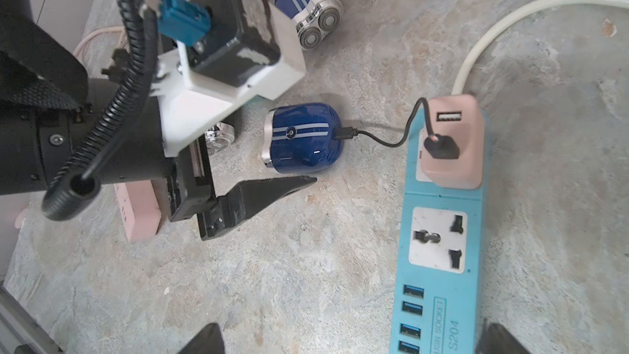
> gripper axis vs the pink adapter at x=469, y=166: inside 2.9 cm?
nope
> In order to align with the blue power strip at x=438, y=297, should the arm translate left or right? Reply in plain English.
Right, no doubt.
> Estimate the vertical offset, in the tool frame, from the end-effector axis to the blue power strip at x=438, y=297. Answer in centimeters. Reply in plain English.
Go 6.9 cm down.
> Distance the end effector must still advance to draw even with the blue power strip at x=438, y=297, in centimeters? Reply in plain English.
7.4 cm or so.
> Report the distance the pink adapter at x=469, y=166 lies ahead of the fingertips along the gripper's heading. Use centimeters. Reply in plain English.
That'd be 7.6 cm.
